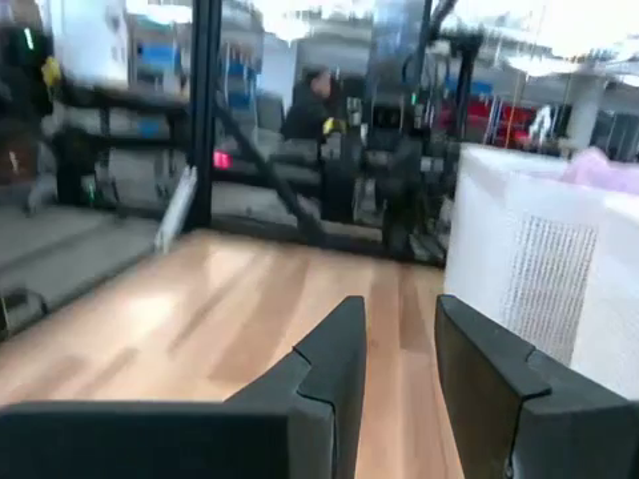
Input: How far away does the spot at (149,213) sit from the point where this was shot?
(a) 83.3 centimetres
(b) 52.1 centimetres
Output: a
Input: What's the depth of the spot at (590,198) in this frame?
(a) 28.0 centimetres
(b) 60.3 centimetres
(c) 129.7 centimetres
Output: a
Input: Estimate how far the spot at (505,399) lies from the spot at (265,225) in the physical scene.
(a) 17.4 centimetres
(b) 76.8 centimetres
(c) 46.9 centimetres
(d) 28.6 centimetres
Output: b
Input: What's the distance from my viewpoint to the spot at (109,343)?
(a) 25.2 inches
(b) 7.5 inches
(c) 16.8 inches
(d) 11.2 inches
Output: c
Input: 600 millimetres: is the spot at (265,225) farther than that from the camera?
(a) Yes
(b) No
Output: a
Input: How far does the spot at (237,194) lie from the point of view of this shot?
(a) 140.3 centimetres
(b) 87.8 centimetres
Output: b
